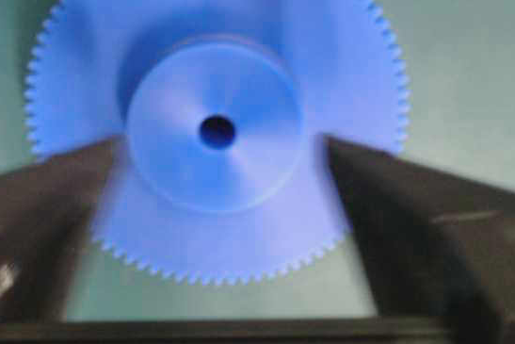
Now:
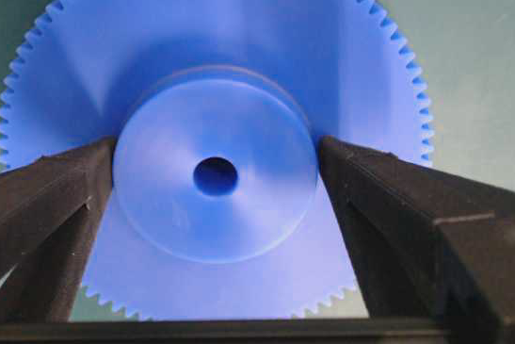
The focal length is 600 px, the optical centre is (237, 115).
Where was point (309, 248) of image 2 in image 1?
[301, 201]
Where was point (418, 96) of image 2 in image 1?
[394, 60]
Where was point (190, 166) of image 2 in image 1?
[195, 122]
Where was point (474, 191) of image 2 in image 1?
on the gripper
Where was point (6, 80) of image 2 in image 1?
[33, 51]
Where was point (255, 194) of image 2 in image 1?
[252, 148]
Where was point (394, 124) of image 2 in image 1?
[374, 87]
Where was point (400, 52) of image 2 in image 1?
[377, 21]
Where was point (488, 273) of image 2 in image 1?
on the gripper
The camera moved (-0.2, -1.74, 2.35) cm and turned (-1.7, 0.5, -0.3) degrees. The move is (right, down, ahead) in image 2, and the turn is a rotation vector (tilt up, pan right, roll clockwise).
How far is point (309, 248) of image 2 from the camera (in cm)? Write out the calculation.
Same point in image 1: (301, 201)
Lens distortion: small
Corrected for the turn = (301, 201) rotated by (1.7, -0.5, 0.3) degrees = (295, 183)
Disparity in y = 183 − 248 = -65 px
Pixels from centre = 183 − 115 = 68 px
Depth = (focal length × move down − pixels from centre × move ahead) / disparity = (600 × (-1.74) − 68 × 2.35) / (-65) = (-1044 − 159.8) / (-65) = -1203.8 / (-65) = 18.5 cm
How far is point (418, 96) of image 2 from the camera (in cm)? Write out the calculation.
Same point in image 1: (394, 60)
Lens distortion: small
Corrected for the turn = (394, 60) rotated by (1.7, -0.5, 0.3) degrees = (389, 43)
Disparity in y = 43 − 96 = -53 px
Pixels from centre = 43 − 115 = -72 px
Depth = (focal length × move down − pixels from centre × move ahead) / disparity = (600 × (-1.74) − (-72) × 2.35) / (-53) = (-1044 − (-169.2)) / (-53) = -874.8 / (-53) = 16.5 cm
